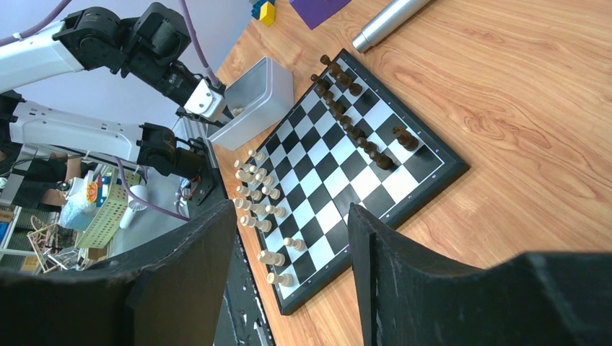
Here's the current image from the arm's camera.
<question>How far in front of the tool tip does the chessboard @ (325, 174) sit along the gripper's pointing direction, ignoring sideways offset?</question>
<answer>18.2 centimeters.</answer>
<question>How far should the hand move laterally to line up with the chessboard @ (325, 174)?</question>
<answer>Probably 3.6 centimeters to the right.</answer>
